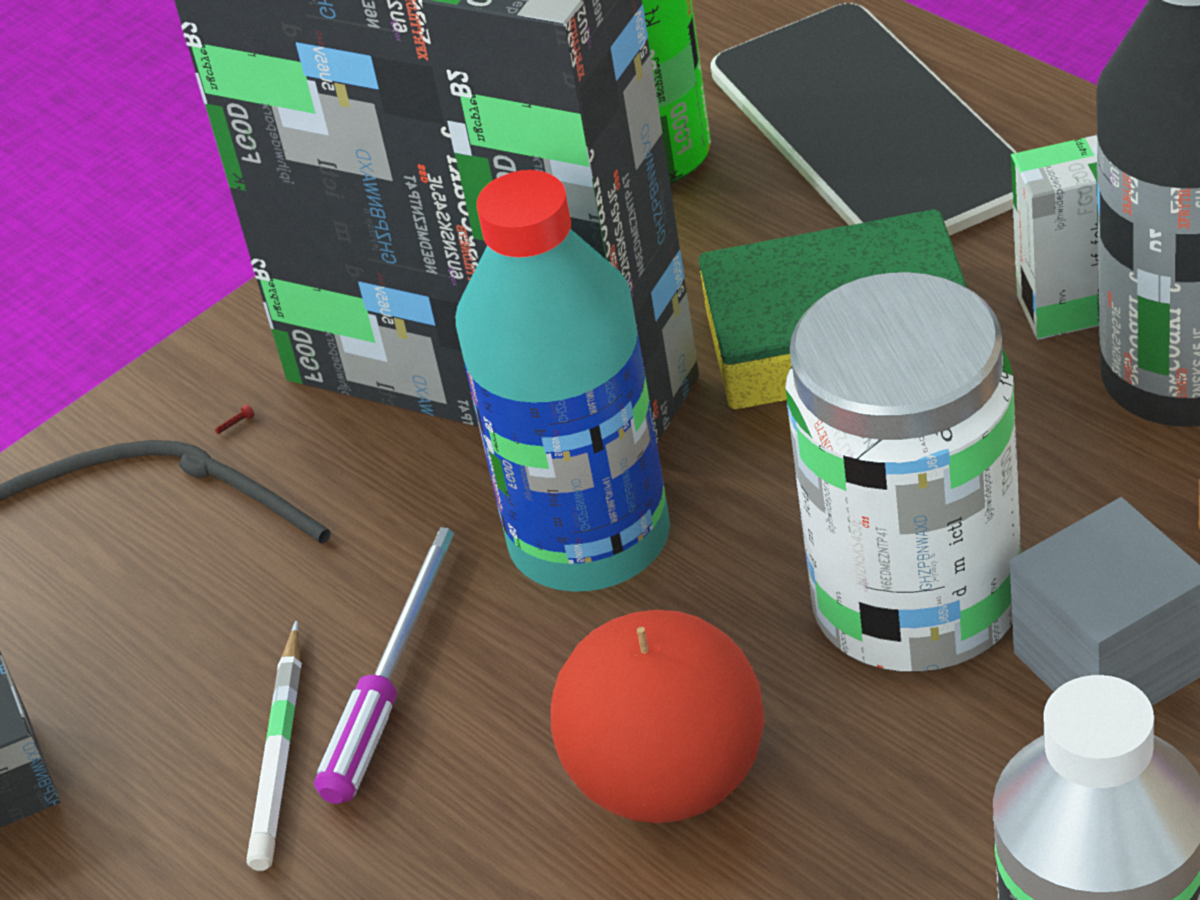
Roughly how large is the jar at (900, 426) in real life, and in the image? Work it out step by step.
Actual size ≈ 13.9 cm
Edges: (894, 273), (912, 670)
Size in the image = sqrt((912 - 894)^2 + (670 - 273)^2) = 397 px
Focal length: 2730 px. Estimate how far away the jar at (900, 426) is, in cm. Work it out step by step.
Distance = focal length * actual size / size in the image = 2730 * 13.9 / 397 = 95.6 cm
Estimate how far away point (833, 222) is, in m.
1.133
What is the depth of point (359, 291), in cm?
104.7
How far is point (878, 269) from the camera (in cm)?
106.1
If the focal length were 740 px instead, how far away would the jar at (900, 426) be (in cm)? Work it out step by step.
Distance = focal length * actual size / size in the image = 740 * 13.9 / 397 = 25.9 cm
